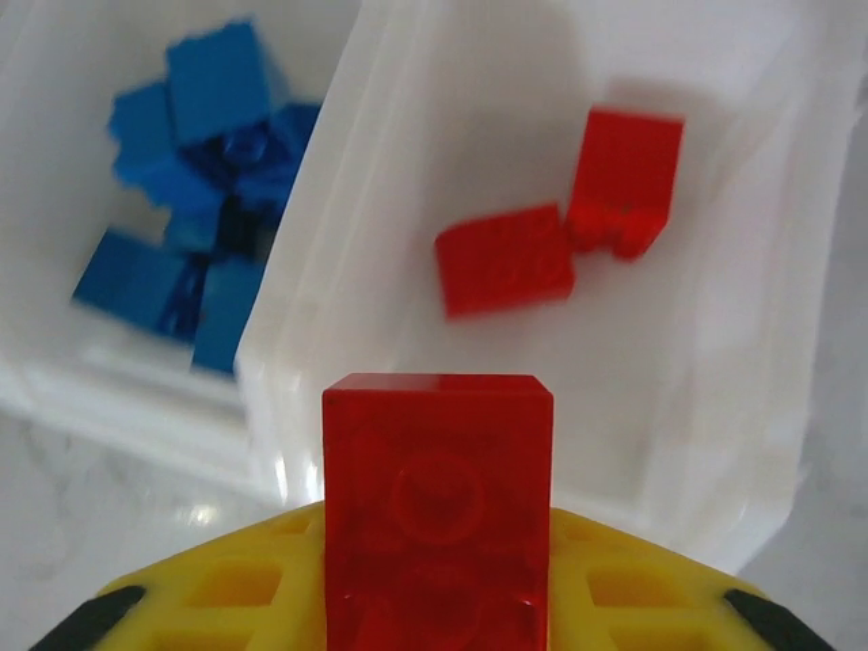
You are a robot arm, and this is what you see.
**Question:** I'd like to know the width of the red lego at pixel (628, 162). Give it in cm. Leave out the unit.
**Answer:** 3.1

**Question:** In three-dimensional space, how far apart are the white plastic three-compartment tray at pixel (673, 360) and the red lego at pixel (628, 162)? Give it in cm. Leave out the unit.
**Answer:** 7.0

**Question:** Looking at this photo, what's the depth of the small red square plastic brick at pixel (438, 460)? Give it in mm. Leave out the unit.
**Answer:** 71

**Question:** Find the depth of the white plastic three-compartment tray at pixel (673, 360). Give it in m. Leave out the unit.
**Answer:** 0.187

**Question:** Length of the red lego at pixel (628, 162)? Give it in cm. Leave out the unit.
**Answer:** 4.6

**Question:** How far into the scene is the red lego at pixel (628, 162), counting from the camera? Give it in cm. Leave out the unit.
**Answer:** 17.5

